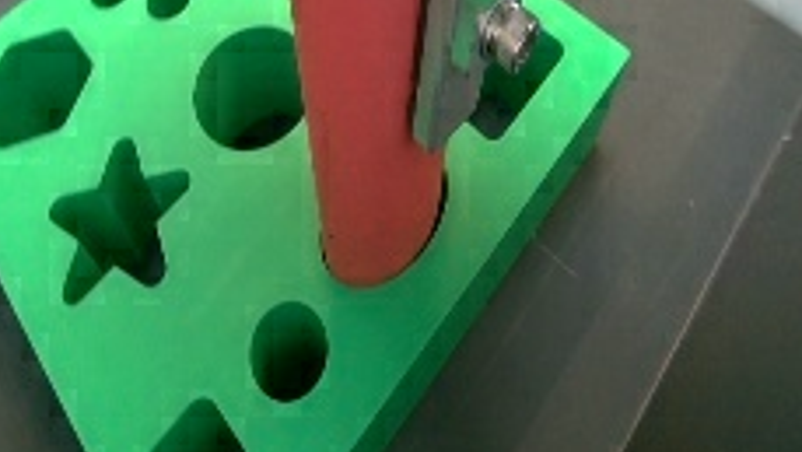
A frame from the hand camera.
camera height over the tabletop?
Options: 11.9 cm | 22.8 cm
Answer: 22.8 cm
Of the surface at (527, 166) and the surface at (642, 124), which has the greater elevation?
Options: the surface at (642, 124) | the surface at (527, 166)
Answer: the surface at (527, 166)
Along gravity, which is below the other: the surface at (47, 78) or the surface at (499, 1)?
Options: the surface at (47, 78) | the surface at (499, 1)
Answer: the surface at (47, 78)
